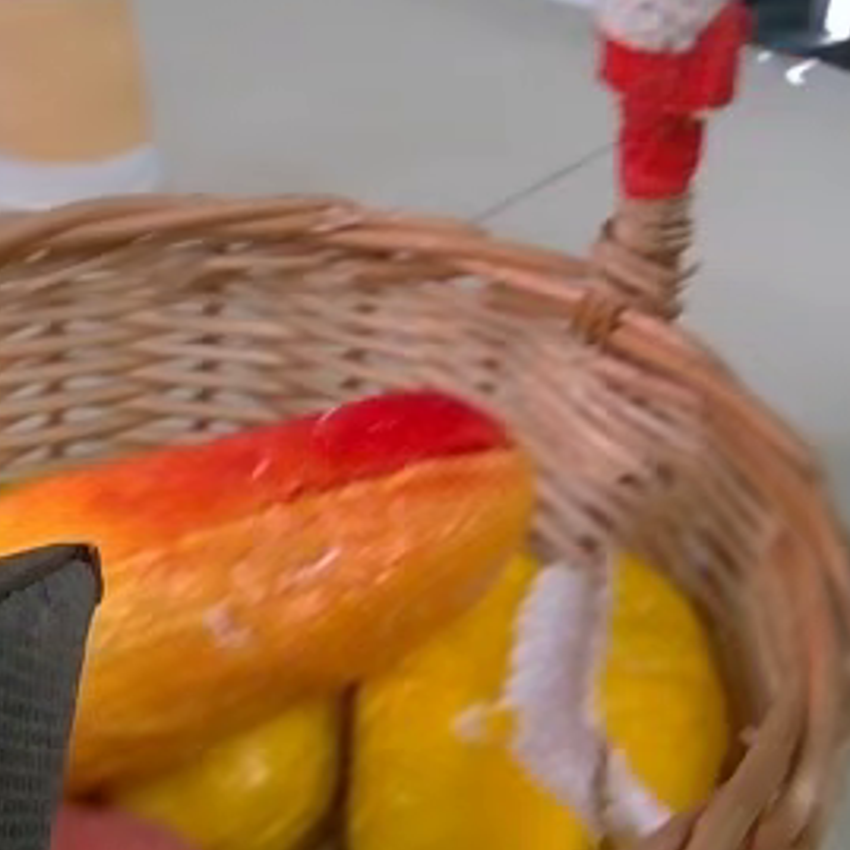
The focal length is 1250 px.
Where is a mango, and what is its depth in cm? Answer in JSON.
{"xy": [184, 573], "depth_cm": 19.9}
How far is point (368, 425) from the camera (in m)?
0.220
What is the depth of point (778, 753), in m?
0.153
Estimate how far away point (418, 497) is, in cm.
21.2
